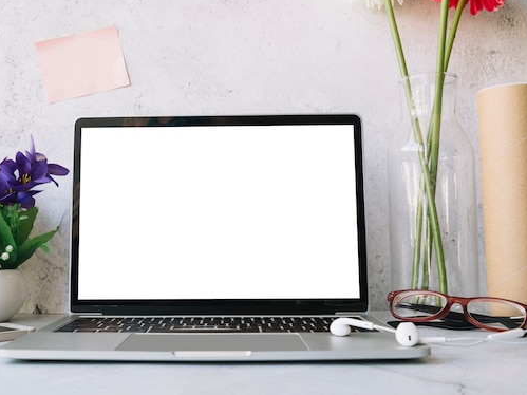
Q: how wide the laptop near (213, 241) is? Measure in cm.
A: I'd estimate 30.3cm.
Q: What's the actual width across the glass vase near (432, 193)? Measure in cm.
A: Somewhere near 8.7cm.
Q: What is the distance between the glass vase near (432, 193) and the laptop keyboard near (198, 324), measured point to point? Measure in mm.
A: ~272mm
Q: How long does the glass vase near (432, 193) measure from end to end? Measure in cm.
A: Roughly 22.4cm.
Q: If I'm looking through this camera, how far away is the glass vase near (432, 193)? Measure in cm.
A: It's 78.5cm away.
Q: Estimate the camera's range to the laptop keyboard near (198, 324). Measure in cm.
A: 73.3cm or so.
